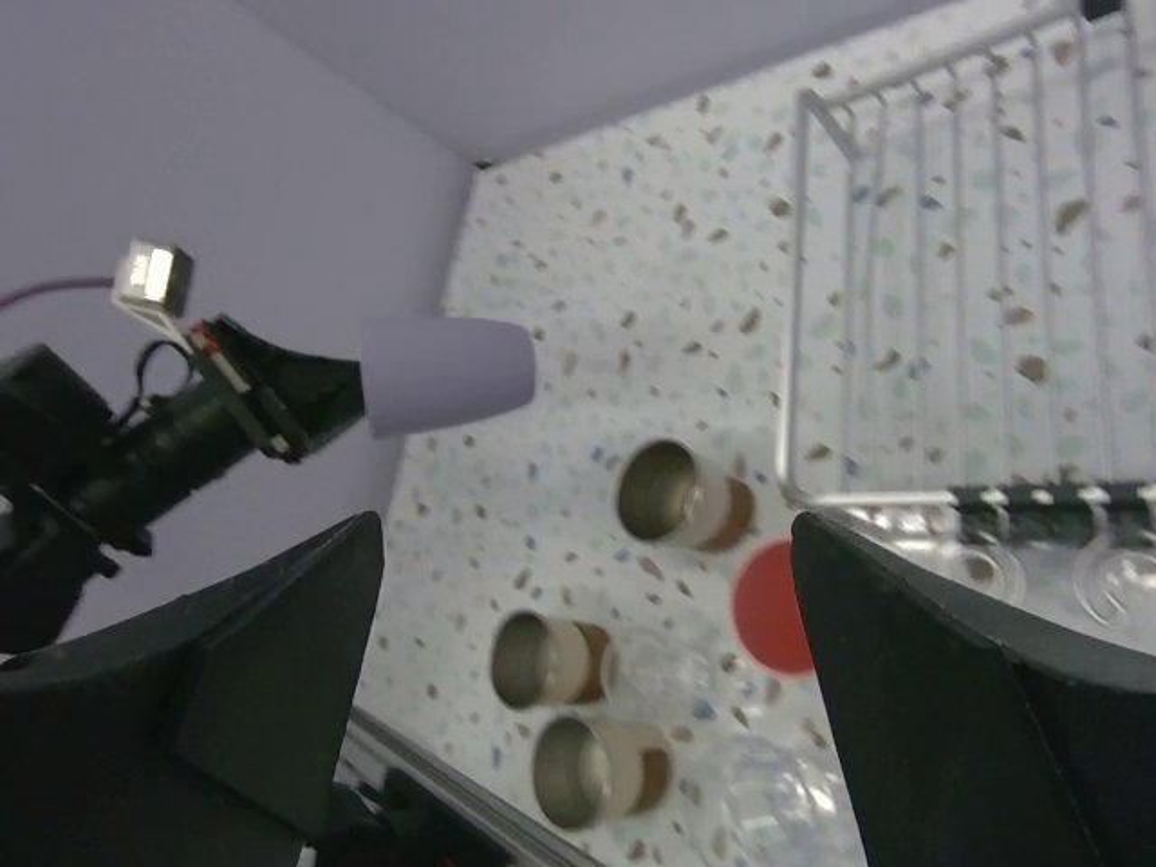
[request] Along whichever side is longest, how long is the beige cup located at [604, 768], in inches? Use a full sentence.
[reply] Tip to tip, the beige cup located at [604, 768] measures about 4.1 inches.
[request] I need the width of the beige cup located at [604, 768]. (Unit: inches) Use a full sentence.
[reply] The span of the beige cup located at [604, 768] from edge to edge is 2.8 inches.
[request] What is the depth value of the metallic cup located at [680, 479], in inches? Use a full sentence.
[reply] From the viewpoint of this photo, the metallic cup located at [680, 479] is 21.6 inches away.
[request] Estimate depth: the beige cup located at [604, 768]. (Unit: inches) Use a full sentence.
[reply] The depth of the beige cup located at [604, 768] is 21.2 inches.
